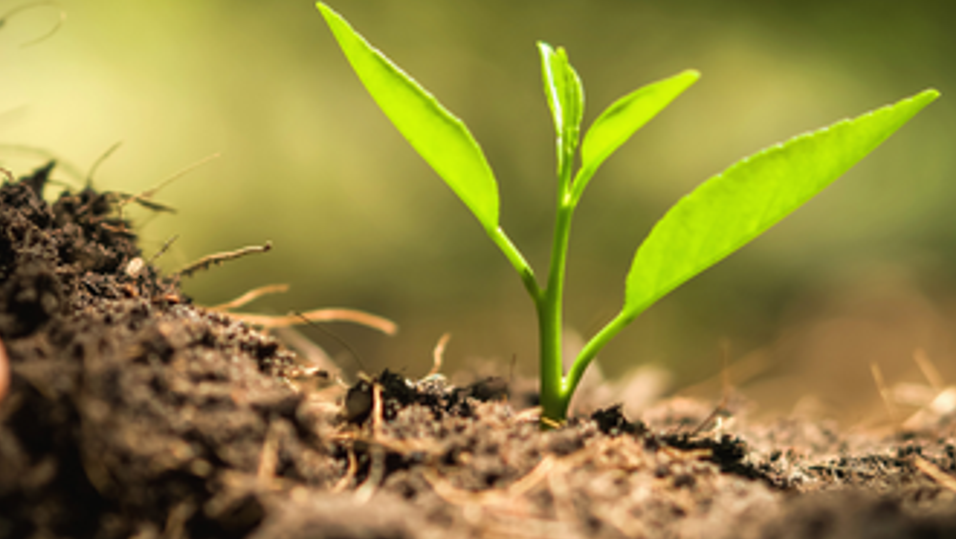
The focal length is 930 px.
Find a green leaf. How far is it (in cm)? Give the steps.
Position in the image: (754, 201)
Edges: (621, 311), (934, 91)
Apparent size = sqrt((934 - 621)^2 + (311 - 91)^2) = 383 px
True size: about 3.8 cm
Depth = focal length * true size / apparent size = 930 * 3.8 / 383 = 9.2 cm
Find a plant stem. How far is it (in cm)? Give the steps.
Position in the image: (554, 317)
Edges: (548, 421), (563, 186)
Apparent size = sqrt((563 - 548)^2 + (421 - 186)^2) = 235 px
True size: about 2.5 cm
Depth = focal length * true size / apparent size = 930 * 2.5 / 235 = 9.9 cm
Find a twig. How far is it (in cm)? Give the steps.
Position in the image: (320, 317)
Edges: (227, 314), (398, 326)
Apparent size = sqrt((398 - 227)^2 + (326 - 314)^2) = 171 px
True size: about 2.1 cm
Depth = focal length * true size / apparent size = 930 * 2.1 / 171 = 11.4 cm
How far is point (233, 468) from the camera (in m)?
0.078
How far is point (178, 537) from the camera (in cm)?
7.4
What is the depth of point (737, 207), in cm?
9.2
